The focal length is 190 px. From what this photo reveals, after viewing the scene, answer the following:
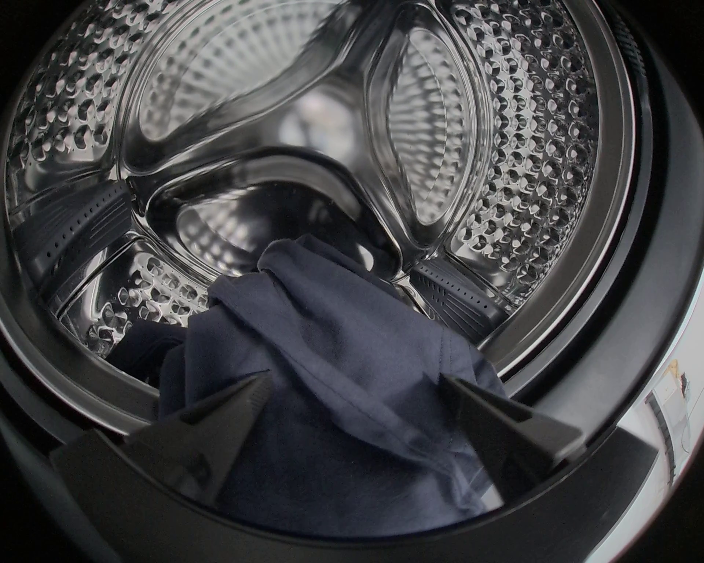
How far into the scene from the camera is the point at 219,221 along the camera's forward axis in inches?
7.90

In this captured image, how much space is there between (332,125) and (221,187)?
0.435ft

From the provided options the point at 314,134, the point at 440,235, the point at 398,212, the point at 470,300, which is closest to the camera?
the point at 314,134

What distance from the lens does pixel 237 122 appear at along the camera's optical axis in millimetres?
127

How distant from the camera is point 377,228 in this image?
0.250 m

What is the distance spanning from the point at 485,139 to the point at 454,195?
101 millimetres

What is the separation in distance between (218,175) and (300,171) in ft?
0.291

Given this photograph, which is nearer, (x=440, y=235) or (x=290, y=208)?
(x=290, y=208)

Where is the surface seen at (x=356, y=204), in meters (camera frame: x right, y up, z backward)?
(0.005, 0.090, -0.213)

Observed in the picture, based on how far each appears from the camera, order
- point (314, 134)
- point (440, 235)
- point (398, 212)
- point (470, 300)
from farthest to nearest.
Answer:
point (440, 235) → point (398, 212) → point (470, 300) → point (314, 134)

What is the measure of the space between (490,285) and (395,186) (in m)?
0.178

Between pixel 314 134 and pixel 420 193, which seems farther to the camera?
pixel 420 193

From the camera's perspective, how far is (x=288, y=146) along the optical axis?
0.151 meters

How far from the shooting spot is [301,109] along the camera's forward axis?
0.445ft

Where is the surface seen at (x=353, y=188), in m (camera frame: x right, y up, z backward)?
(0.002, 0.101, -0.197)

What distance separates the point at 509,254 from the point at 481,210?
0.262ft

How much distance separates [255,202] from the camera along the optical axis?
19.4 cm

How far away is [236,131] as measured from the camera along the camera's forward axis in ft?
0.431

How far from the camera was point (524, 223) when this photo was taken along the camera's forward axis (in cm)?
19.0

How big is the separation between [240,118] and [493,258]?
1.131ft

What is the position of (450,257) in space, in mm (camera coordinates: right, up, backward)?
(160, 39, -287)

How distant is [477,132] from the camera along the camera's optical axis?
0.205m
